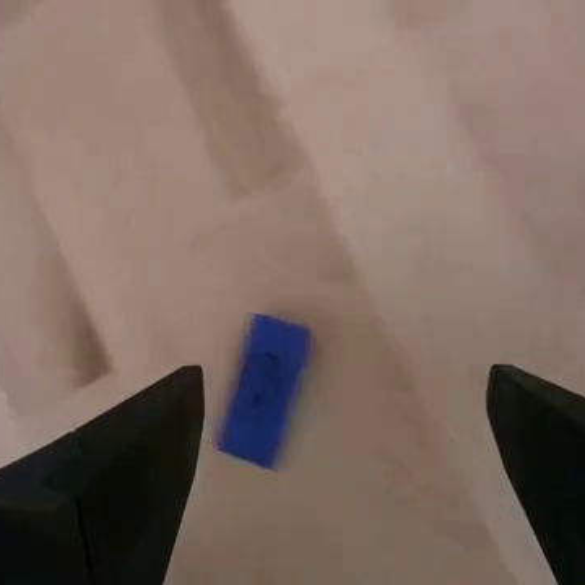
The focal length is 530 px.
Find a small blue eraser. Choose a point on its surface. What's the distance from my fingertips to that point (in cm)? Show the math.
Where the fingertips would meet: at (344, 384), depth ≈ 10.9 cm
Small blue eraser: at (264, 390), depth ≈ 17.0 cm
Forward = object depth − fingertip depth = 17.0 − 10.9 = 6.1 cm
Right of the fingertips ≈ -2.0 cm
Down from the fingertips ≈ 1.2 cm
Distance = √(forward² + right² + down²) = √(6.1² + (-2.0)² + 1.2²) = 6.5 cm
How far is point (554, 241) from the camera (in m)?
0.153
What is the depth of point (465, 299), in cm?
16.0
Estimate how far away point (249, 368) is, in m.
0.171
